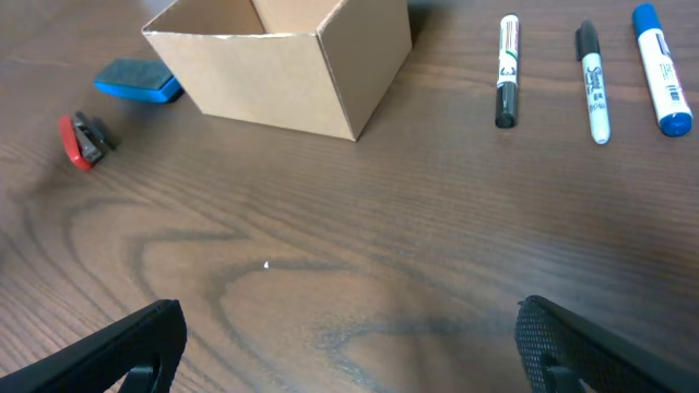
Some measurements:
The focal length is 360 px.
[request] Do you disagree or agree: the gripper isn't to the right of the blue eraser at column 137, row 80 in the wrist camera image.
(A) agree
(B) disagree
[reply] B
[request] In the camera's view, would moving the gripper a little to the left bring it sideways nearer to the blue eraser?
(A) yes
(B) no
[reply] A
